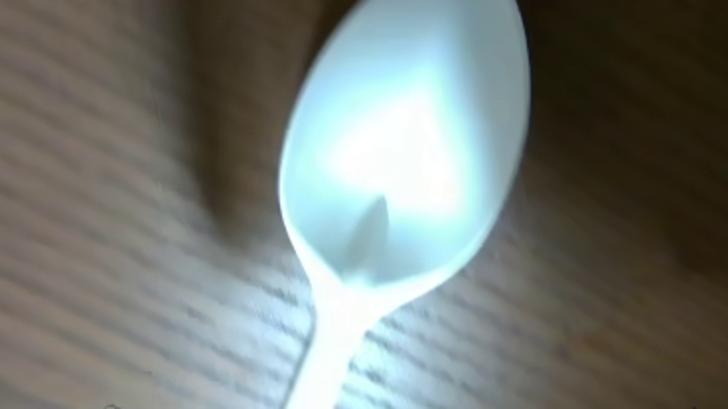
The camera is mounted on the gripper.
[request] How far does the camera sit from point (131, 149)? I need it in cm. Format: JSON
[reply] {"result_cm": 12.3}
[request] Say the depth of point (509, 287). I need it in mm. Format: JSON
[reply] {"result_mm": 128}
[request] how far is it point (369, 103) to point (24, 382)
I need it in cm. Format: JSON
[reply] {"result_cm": 10.1}
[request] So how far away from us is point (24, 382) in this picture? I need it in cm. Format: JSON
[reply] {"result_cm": 14.5}
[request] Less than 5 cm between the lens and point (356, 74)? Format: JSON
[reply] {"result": false}
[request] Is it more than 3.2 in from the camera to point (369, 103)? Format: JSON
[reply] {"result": true}
